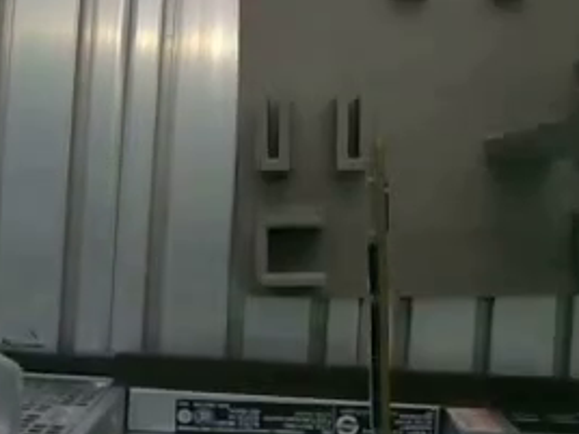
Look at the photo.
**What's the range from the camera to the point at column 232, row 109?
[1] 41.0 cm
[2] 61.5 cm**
1

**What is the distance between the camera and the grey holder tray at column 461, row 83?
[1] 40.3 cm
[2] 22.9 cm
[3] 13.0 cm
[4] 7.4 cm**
1

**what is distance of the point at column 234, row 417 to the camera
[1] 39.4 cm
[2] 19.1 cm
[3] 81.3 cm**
1

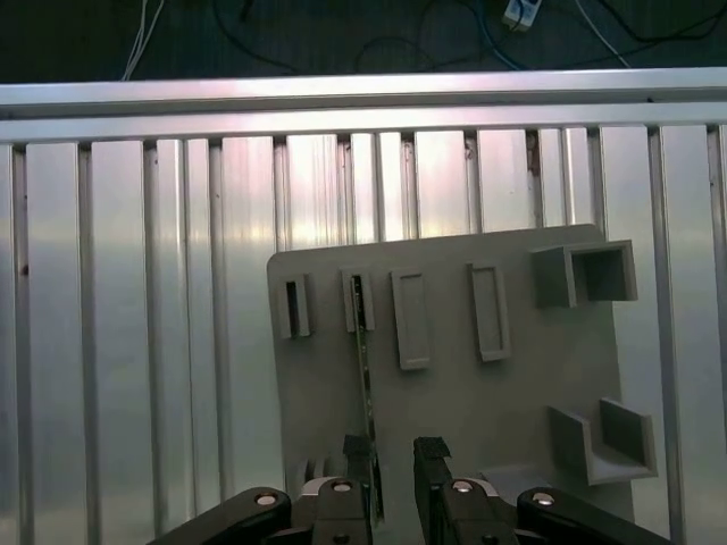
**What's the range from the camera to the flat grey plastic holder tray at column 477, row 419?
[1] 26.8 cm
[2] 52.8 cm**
1

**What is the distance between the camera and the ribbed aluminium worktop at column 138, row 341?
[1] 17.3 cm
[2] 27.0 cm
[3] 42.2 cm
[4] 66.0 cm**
2

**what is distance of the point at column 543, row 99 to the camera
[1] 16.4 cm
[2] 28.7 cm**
2

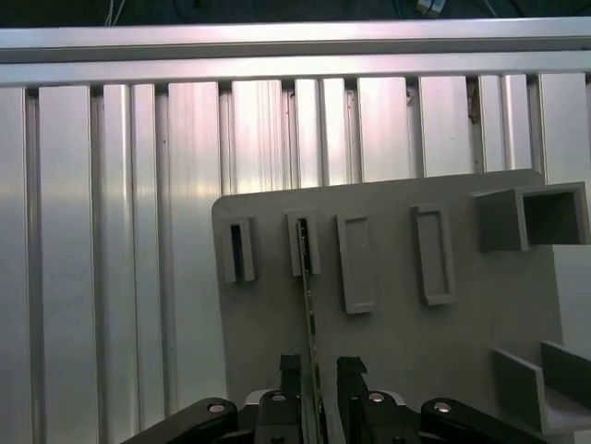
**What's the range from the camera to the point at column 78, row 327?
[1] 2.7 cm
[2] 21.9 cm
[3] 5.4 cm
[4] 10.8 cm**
2

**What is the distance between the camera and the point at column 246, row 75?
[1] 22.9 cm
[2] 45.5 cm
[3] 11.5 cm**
1

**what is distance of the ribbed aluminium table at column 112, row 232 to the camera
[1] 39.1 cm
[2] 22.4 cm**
2

